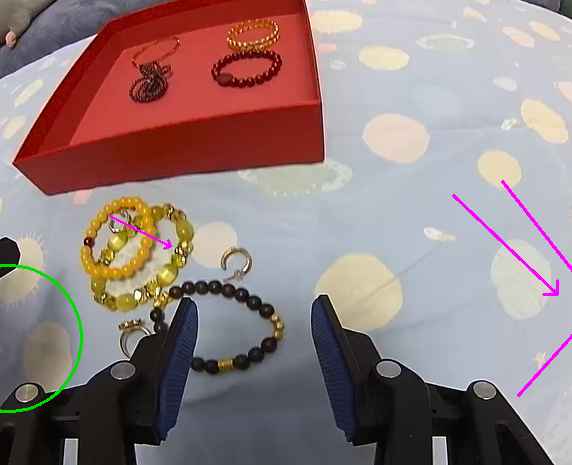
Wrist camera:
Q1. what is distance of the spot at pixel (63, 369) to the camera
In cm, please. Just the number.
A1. 16

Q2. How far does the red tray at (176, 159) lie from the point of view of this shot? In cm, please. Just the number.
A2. 21

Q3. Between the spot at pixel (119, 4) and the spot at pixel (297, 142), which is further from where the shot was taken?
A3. spot at pixel (119, 4)

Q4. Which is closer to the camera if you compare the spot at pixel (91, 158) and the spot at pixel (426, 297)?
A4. spot at pixel (426, 297)

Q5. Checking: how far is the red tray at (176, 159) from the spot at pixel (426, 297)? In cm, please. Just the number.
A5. 17

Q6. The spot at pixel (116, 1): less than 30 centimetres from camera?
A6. nope

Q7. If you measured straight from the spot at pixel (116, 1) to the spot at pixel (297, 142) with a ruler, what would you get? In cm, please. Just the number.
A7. 91

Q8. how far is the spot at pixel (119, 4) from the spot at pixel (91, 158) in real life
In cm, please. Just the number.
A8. 83

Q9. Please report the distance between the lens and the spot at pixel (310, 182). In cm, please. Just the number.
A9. 21

